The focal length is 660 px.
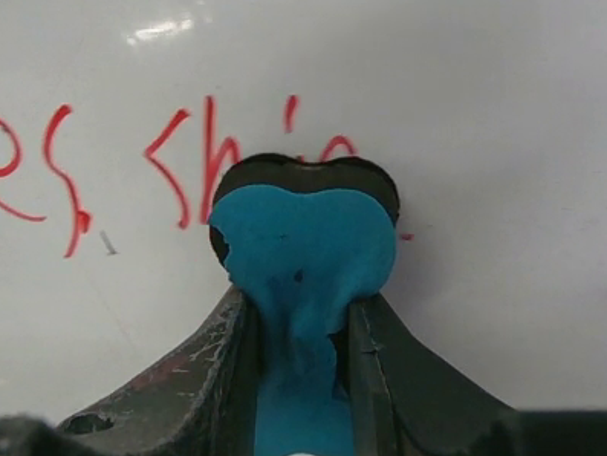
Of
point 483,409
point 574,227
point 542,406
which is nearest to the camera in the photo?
point 483,409

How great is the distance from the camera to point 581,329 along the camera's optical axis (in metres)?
0.148

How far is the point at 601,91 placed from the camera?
0.116 metres

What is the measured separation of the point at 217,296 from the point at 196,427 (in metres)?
0.083

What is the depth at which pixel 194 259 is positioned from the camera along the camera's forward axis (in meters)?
0.154

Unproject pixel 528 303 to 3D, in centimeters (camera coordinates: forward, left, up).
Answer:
(14.6, -5.0, -1.7)

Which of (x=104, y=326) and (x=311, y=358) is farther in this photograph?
(x=104, y=326)

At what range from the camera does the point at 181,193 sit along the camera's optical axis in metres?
0.144

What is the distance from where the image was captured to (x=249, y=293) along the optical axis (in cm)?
12.6

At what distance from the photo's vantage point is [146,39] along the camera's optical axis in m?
0.125

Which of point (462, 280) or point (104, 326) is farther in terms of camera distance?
point (104, 326)

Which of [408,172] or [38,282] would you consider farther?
[38,282]

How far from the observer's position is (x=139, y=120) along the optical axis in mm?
136

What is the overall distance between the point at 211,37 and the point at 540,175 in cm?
6.8

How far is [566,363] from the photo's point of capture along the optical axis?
0.155 m

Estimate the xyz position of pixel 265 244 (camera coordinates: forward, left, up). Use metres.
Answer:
(0.124, 0.007, -0.003)

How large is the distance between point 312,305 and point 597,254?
0.061 meters

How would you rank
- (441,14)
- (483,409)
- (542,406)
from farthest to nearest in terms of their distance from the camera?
(542,406)
(441,14)
(483,409)

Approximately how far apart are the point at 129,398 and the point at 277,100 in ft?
0.206

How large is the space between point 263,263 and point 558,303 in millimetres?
67

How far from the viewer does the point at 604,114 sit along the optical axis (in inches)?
4.65

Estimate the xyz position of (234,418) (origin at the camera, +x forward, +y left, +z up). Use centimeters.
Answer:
(10.0, 1.0, -2.8)
